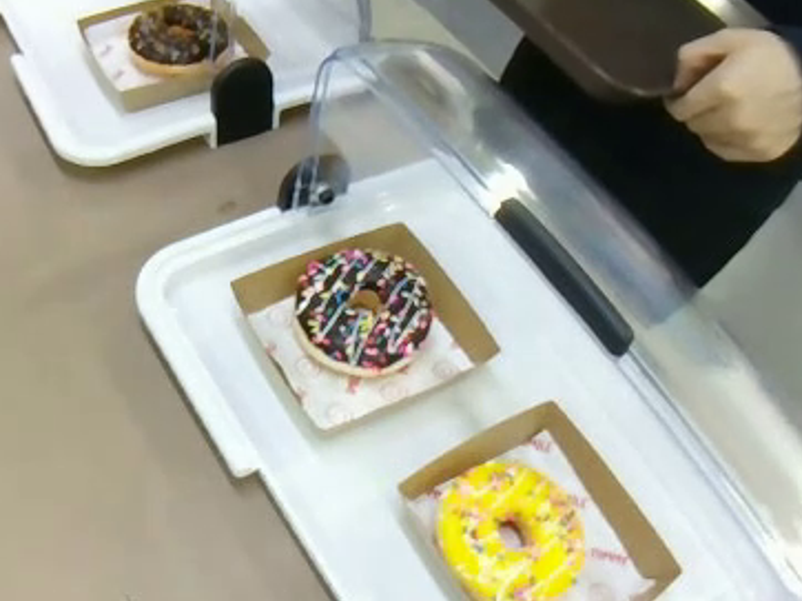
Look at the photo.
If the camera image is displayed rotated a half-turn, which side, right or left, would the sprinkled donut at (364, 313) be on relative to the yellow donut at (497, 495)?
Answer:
right
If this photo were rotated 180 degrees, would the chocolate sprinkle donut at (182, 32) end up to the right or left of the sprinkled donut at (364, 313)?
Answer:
right
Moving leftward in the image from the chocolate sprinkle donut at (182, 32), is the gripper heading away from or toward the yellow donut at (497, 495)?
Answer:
away from
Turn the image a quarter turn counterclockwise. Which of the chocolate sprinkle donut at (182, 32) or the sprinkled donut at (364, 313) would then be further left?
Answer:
the chocolate sprinkle donut
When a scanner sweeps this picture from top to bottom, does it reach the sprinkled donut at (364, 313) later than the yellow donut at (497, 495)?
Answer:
no
